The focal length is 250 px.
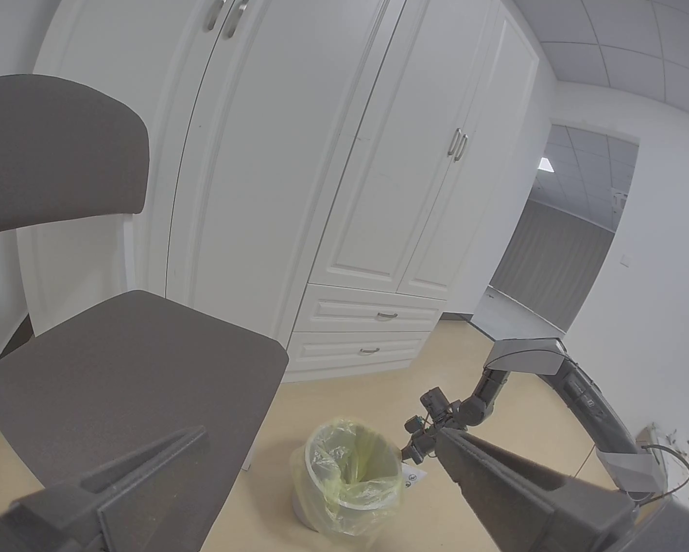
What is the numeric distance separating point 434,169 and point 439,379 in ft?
3.721

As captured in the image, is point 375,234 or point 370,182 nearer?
point 370,182

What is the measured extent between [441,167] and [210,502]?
1023 millimetres

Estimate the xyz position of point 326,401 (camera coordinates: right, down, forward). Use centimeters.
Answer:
(-6.6, 49.1, 91.0)

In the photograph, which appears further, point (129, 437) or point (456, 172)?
point (456, 172)

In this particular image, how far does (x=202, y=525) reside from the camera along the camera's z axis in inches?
5.32

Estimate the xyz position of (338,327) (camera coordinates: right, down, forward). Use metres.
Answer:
(-0.021, 0.189, 0.922)

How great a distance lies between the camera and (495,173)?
3.318 ft

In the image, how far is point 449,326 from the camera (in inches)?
92.22

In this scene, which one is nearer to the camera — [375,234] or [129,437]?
[129,437]

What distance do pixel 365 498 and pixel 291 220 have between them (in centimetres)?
67.3

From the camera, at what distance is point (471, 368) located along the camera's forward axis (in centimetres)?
163.3

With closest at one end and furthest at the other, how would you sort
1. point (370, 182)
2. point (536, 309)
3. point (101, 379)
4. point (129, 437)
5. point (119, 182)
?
point (129, 437), point (101, 379), point (119, 182), point (370, 182), point (536, 309)

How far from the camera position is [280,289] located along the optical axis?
730mm

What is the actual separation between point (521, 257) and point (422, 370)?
5.502m

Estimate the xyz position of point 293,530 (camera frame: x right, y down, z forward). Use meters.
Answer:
(-0.114, 0.619, 0.420)

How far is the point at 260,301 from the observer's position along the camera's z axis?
0.712 m

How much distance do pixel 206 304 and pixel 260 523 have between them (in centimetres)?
59.4

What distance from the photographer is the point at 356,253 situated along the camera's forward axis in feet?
2.683

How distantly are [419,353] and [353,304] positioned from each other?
916 mm

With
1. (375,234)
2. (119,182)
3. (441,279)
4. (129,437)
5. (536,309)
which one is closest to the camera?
(129,437)

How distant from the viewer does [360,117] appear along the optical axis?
63.0 cm

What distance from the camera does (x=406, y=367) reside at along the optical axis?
1355 mm
